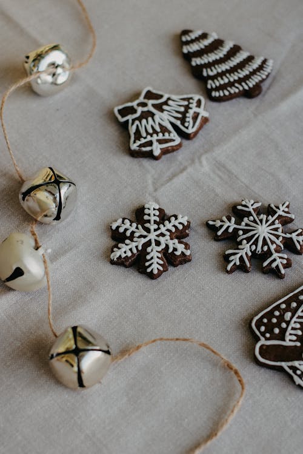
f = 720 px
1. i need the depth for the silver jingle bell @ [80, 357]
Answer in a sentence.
The camera sees the silver jingle bell @ [80, 357] at a depth of 0.418m.
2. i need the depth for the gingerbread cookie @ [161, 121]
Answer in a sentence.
The camera sees the gingerbread cookie @ [161, 121] at a depth of 0.520m.
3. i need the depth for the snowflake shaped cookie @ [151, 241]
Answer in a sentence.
The camera sees the snowflake shaped cookie @ [151, 241] at a depth of 0.477m.
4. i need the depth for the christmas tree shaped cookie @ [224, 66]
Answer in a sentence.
The camera sees the christmas tree shaped cookie @ [224, 66] at a depth of 0.544m.
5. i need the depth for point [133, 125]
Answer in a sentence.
The camera sees point [133, 125] at a depth of 0.518m.
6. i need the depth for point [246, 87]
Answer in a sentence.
The camera sees point [246, 87] at a depth of 0.538m.
